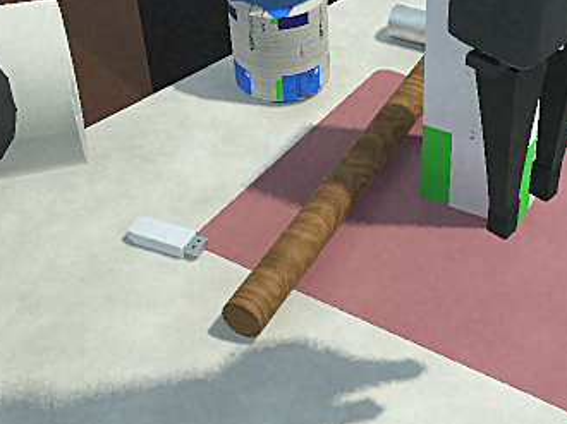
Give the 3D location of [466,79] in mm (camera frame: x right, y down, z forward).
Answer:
(105, -76, 590)

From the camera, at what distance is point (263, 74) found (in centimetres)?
73.6

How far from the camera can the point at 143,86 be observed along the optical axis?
241.1 centimetres

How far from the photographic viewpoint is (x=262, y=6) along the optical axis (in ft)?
2.30

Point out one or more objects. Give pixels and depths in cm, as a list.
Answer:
- hammer [334,193]: 63.7 cm
- plug [165,237]: 64.0 cm
- jar [279,24]: 70.7 cm

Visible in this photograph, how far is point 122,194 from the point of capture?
0.69 metres

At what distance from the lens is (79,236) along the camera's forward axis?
26.02 inches

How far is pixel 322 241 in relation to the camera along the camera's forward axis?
2.032ft

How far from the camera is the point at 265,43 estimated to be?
71.8 centimetres

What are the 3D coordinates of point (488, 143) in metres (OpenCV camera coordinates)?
(0.085, -0.028, 0.424)

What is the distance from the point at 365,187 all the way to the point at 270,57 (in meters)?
0.13

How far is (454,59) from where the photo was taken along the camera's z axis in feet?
1.92
